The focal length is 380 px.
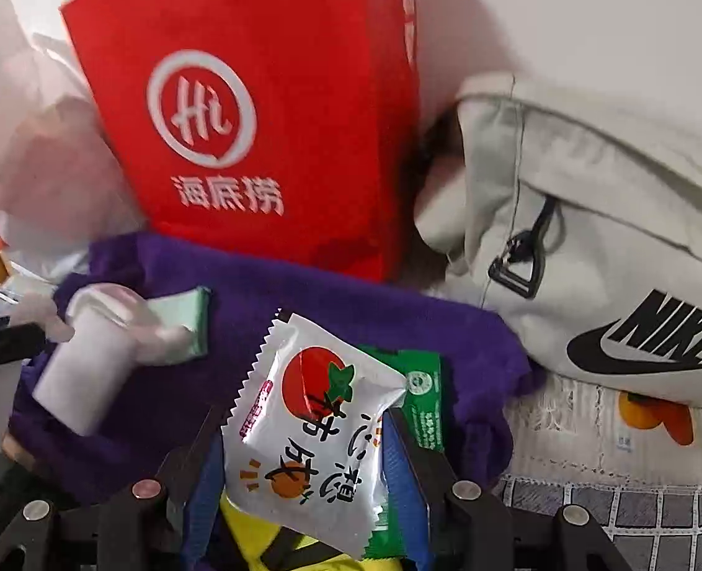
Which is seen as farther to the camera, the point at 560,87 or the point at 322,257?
the point at 322,257

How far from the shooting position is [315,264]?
27.7 centimetres

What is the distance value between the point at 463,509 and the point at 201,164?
256mm

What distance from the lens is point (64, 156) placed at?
26.3 centimetres

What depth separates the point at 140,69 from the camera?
7.84 inches

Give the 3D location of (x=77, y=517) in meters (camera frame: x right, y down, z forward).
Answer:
(-0.058, 0.049, 0.055)

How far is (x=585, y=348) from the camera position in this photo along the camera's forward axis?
0.208m

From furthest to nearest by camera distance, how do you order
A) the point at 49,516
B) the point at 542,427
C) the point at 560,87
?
the point at 542,427
the point at 560,87
the point at 49,516

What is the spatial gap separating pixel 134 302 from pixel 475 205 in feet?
0.860

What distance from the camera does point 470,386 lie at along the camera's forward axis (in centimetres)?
20.6

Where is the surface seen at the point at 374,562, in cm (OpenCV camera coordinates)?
(1.4, 12.2, 13.8)

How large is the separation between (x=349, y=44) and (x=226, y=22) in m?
0.070

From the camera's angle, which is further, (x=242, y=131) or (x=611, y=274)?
(x=242, y=131)

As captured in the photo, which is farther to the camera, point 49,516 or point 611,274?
point 611,274

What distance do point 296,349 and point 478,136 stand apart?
160 millimetres

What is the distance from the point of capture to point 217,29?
0.170 metres

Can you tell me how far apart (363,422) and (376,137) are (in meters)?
0.154

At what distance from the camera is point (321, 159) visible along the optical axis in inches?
8.57

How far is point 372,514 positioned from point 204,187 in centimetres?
24.2

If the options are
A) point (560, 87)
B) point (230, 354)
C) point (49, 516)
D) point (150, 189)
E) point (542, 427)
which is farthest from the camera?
point (150, 189)

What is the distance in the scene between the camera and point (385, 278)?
27.7cm

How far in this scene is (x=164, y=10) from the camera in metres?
0.165

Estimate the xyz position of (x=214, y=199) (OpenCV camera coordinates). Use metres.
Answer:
(-0.099, -0.065, 0.266)
